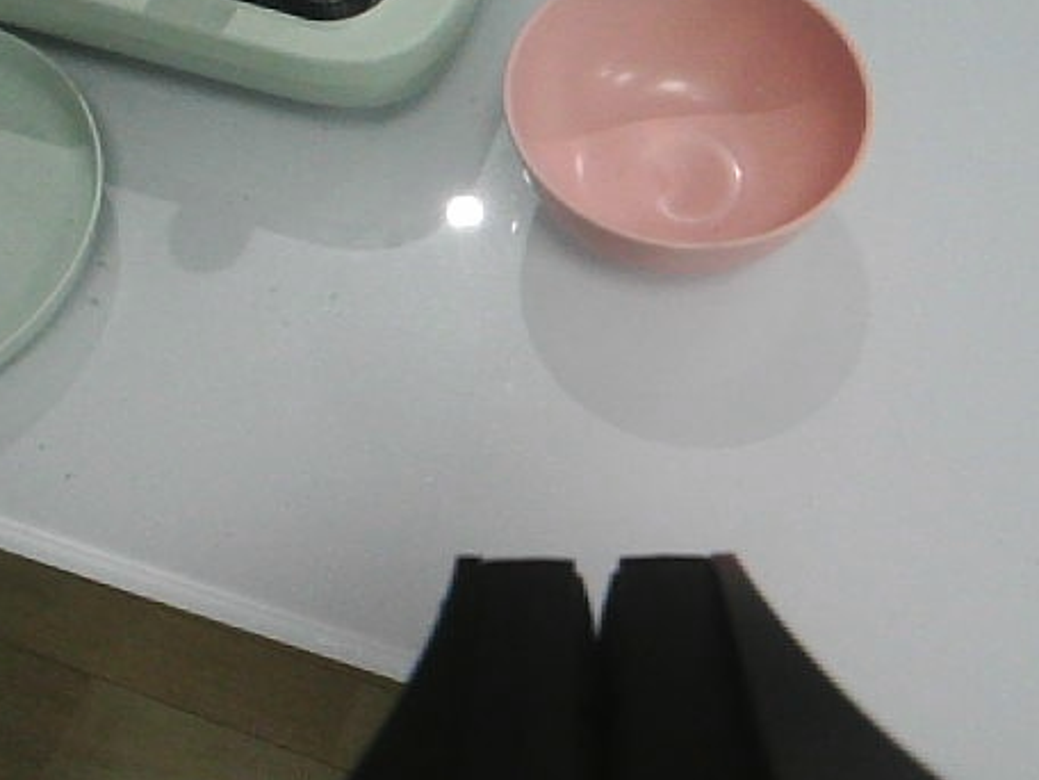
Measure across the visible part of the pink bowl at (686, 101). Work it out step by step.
Physical size ≈ 12.6 cm
Edges: (539, 182), (839, 32)
Apparent size = √((839 - 539)² + (182 - 32)²) = 335 px
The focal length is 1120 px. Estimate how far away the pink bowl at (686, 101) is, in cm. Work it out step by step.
Distance from the camera = focal length × physical size / apparent size = 1120 × 12.6 / 335 = 42.1 cm
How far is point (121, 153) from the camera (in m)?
0.455
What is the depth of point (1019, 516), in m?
0.401
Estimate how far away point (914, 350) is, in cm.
42.9
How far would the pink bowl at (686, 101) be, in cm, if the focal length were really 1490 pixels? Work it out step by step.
Distance from the camera = focal length × physical size / apparent size = 1490 × 12.6 / 335 = 56.0 cm
